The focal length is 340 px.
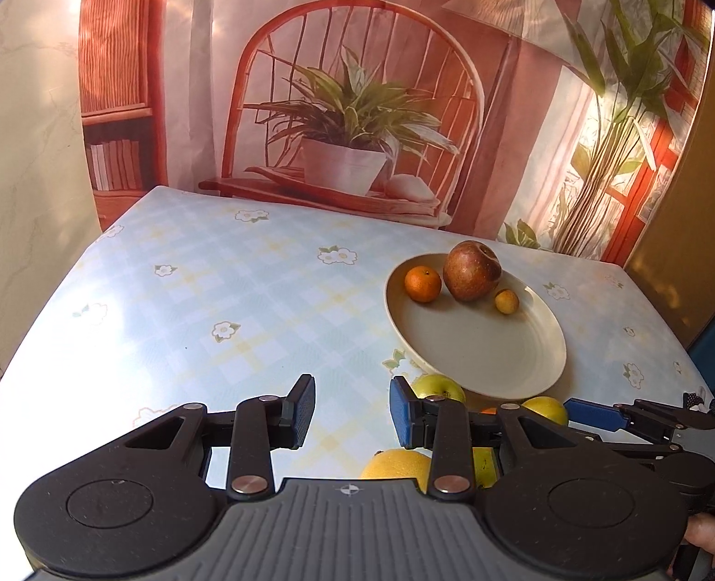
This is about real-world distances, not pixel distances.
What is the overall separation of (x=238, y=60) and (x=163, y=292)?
37.8cm

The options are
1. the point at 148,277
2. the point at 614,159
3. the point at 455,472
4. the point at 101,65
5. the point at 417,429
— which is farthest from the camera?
the point at 614,159

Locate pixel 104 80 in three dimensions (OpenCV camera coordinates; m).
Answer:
(-0.440, -0.375, 0.392)

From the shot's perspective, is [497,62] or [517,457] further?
[497,62]

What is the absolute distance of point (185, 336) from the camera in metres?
0.27

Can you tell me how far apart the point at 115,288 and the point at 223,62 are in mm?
380

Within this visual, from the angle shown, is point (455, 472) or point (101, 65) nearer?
point (455, 472)

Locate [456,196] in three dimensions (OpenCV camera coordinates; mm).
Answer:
(177, -168, 585)

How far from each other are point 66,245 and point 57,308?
0.66m

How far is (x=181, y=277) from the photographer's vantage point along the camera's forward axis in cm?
32.2

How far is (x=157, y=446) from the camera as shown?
73 millimetres

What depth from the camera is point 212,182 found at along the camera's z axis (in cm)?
56.4

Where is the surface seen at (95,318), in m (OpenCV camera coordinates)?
(-0.249, 0.024, 0.257)

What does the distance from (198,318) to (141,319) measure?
0.06m

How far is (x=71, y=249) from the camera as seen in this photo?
69.5 centimetres

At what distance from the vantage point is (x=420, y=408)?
4.36 inches

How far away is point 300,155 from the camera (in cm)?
53.8

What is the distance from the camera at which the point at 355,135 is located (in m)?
0.51

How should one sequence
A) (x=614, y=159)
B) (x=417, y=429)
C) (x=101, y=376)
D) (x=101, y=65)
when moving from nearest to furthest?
(x=417, y=429), (x=101, y=376), (x=101, y=65), (x=614, y=159)

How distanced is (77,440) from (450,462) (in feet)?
0.84

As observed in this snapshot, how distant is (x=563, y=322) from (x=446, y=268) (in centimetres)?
17.8

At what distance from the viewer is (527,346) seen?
0.32 metres

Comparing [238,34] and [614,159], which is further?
[614,159]
